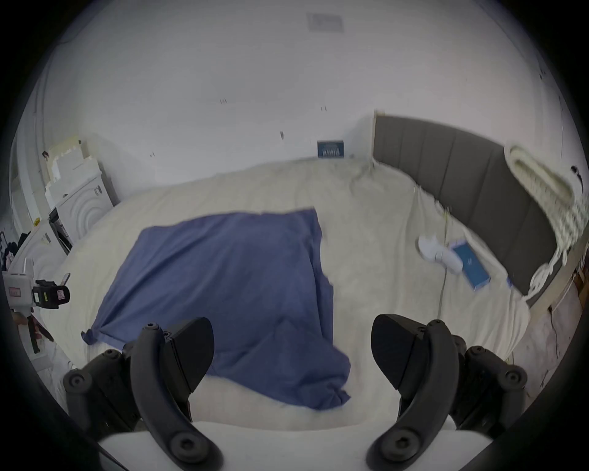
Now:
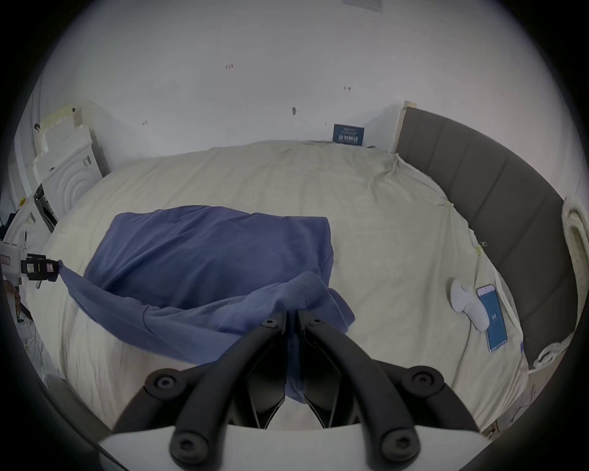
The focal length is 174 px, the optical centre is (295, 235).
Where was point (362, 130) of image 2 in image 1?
[341, 143]
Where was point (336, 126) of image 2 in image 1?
[319, 143]
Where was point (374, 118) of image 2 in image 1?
[350, 130]
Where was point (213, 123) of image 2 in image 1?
[214, 152]
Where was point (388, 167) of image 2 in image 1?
[364, 170]
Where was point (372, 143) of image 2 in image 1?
[352, 153]
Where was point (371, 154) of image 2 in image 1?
[351, 162]
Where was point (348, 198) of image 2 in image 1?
[331, 196]
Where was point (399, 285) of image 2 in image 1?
[374, 245]
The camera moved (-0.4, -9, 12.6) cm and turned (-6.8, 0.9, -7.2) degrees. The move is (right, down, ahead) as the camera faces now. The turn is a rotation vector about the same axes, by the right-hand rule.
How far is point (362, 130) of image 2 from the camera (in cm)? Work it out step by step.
In image 1: (341, 143)
Lens distortion: too large to triangulate
Depth ≈ 82.5 cm
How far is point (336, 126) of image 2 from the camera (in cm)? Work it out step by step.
In image 1: (319, 143)
Lens distortion: too large to triangulate
Depth ≈ 82.1 cm
